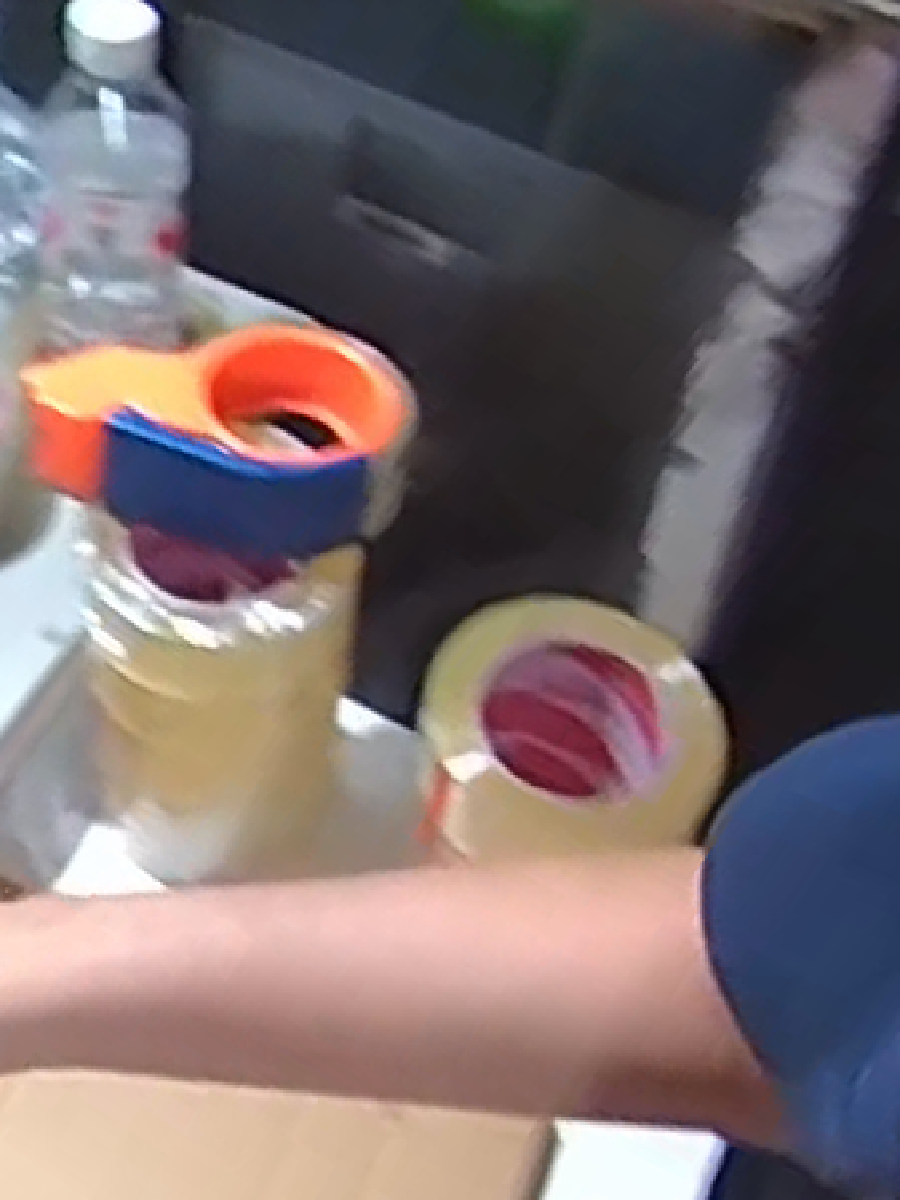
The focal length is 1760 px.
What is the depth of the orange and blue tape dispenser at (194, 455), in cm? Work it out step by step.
Opposite edges: (30, 425), (416, 425)
Physical size ≈ 15.9 cm
Size in pixels = 416 − 30 = 386 px
Distance from the camera = focal length × physical size / size in pixels = 1760 × 15.9 / 386 = 72.5 cm
